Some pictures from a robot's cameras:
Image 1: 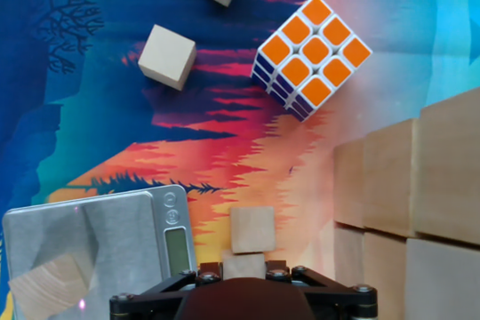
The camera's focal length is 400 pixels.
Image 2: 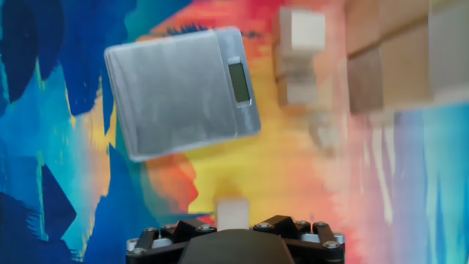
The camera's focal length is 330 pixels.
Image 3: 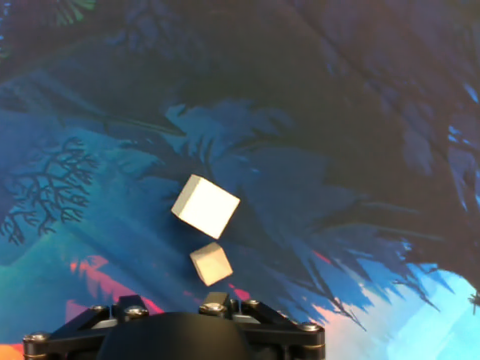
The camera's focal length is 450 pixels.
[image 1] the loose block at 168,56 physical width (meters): 0.03
